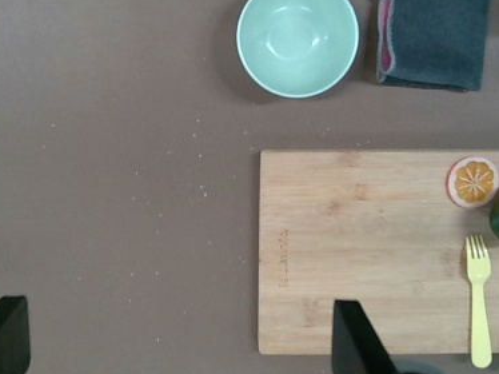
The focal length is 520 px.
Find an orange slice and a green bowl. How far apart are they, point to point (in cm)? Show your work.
Orange slice: pixel (475, 178), depth ≈ 56.4 cm
Green bowl: pixel (298, 28), depth ≈ 54.7 cm
Difference in the image plane ≈ 25.5 cm
Depth difference = 56.4 − 54.7 = 1.7 cm
Distance = √(difference in the image plane² + depth difference²) = √(25.5² + 1.7²) = 25.6 cm
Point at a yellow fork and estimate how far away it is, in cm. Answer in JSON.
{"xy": [478, 261], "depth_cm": 57.0}
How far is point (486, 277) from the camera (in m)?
0.572
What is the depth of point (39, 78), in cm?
57.1
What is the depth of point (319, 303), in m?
0.587
